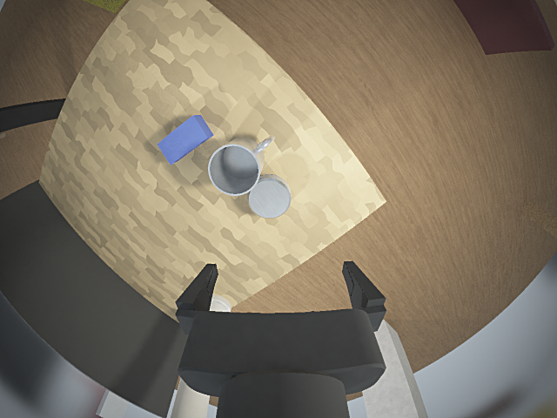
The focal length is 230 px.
Input: does the spot at pixel (424, 88) exceed 67 centimetres in distance from the camera
a: No b: Yes
Output: b
Input: Checking: how far is the block located at (184, 138) from my camera right now?
a: 38 centimetres b: 19 centimetres
Output: a
Input: Depth-wise, which is further back, the spot at pixel (408, 20) or the can located at (270, 197)?
a: the can located at (270, 197) b: the spot at pixel (408, 20)
Output: b
Input: How far is the mug located at (238, 165) from me, looking through this camera?
a: 43 centimetres b: 87 centimetres
Output: a
